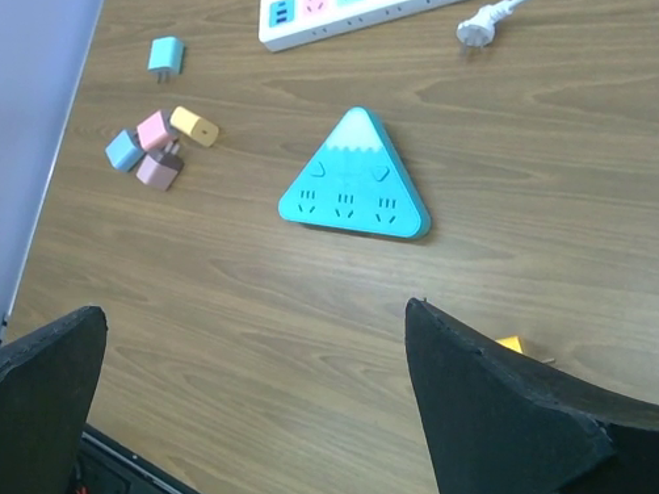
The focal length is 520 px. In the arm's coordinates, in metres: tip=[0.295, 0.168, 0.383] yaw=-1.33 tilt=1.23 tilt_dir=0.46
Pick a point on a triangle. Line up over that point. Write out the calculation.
Triangle: at (355, 187)
Going straight down, the gripper lands at: (483, 371)
Gap right in the image ≈ -0.087 m
Gap up in the image ≈ 0.171 m
Image right, in the arm's axes = (cos(yaw), sin(yaw)) = (cos(-1.33), sin(-1.33)) = (0.238, -0.971)
Image up, in the arm's axes = (-sin(yaw), cos(yaw)) = (0.971, 0.238)
Move = gap right × image right + gap up × image up = -0.087 × (0.238, -0.971) + 0.171 × (0.971, 0.238) = (0.145, 0.125) m
New position = tip + move = (0.295, 0.168) + (0.145, 0.125) = (0.440, 0.293) m
Length of the move = √(0.145² + 0.125²) = 0.191 m
Lined up before moving (within 0.02 m)? 0.191 ≥ 0.02, so no
